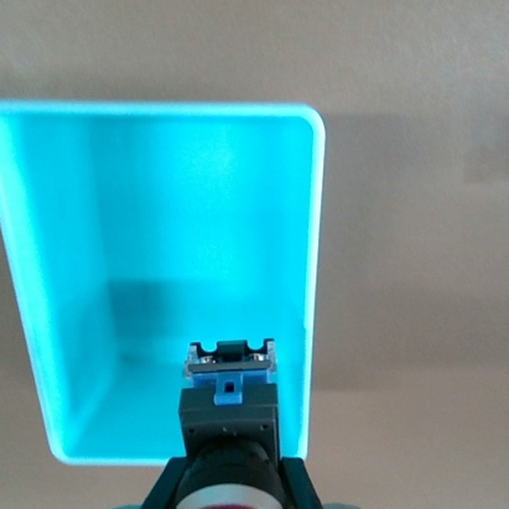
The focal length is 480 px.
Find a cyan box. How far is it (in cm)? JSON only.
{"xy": [160, 222], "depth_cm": 23.5}
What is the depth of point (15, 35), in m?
0.201
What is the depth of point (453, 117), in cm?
21.5
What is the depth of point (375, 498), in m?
0.309
